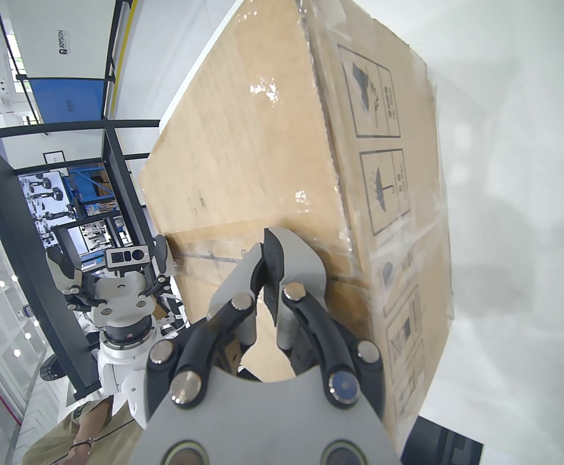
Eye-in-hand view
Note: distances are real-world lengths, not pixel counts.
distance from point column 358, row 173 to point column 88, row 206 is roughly 297.6 centimetres
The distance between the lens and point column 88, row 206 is 224.0 centimetres.
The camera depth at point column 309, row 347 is 7.0 centimetres.
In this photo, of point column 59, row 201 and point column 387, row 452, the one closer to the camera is point column 387, row 452.
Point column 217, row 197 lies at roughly 16.5 centimetres from the camera.
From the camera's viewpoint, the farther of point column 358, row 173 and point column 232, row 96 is point column 232, row 96.
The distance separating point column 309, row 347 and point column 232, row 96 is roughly 12.6 centimetres.
